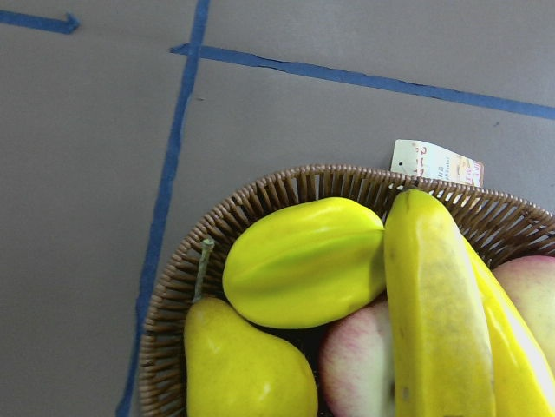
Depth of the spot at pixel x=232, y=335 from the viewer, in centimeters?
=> 21.3 centimeters
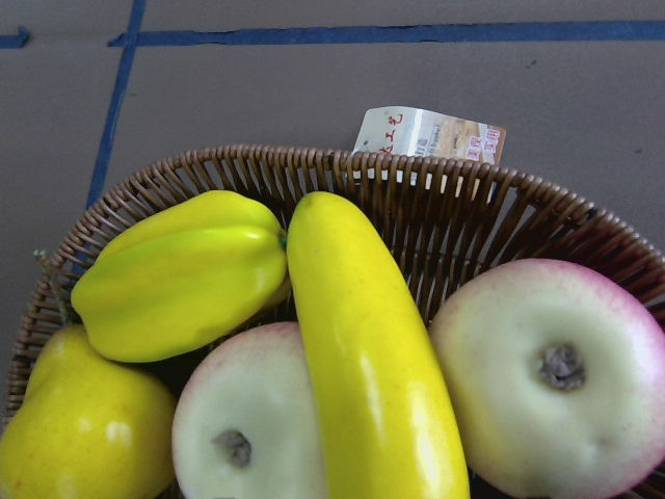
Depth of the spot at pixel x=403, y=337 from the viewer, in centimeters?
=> 15.0 centimeters
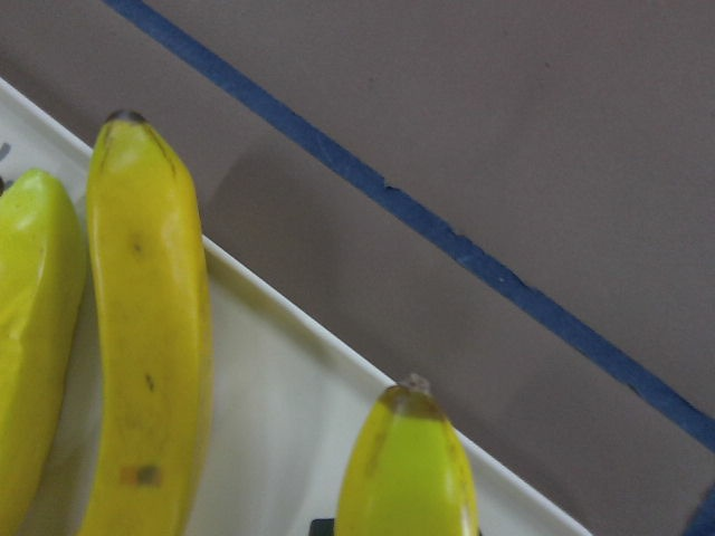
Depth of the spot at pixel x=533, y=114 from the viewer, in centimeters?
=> 20.6 centimeters
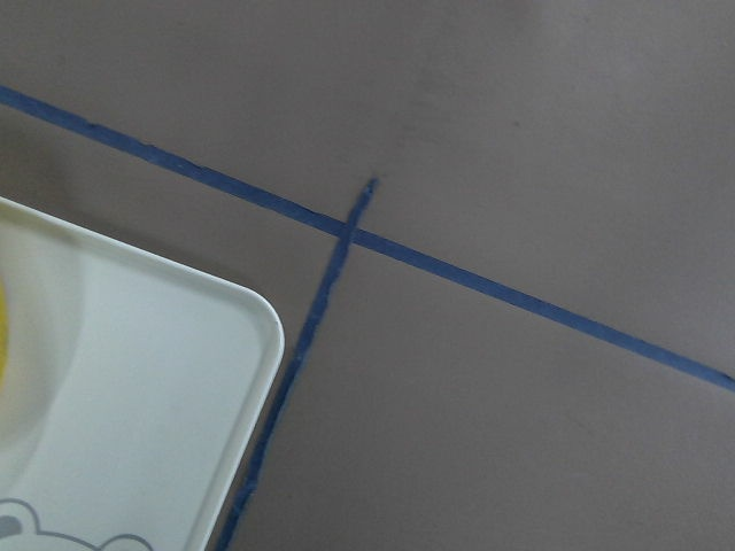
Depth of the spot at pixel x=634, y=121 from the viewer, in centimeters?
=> 37.4 centimeters
